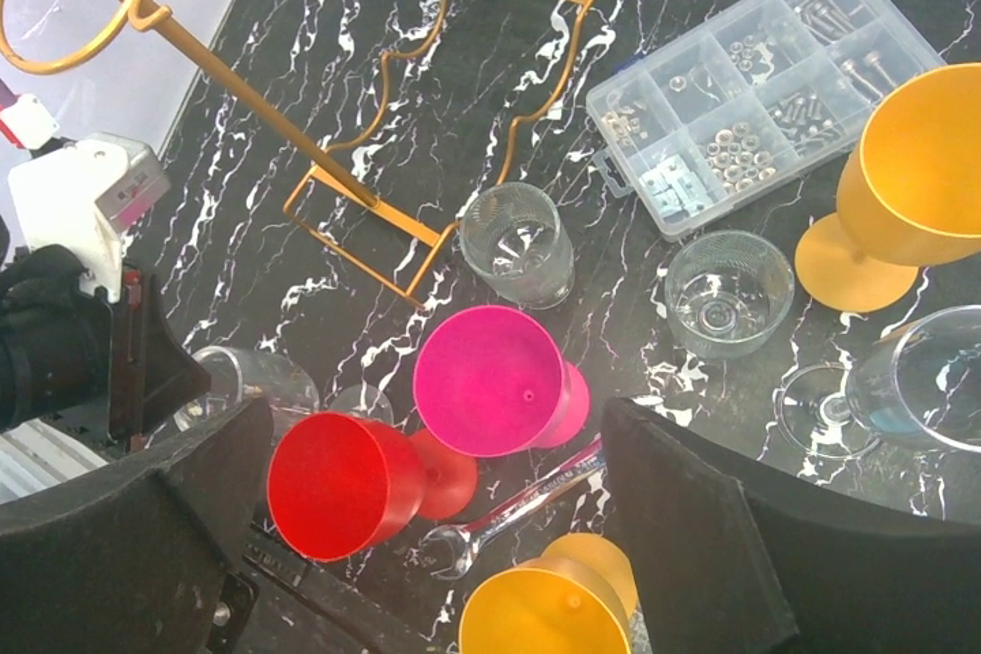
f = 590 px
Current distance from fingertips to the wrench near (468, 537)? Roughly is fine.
14 inches

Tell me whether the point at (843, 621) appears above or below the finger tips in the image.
below

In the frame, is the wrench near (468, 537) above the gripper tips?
no

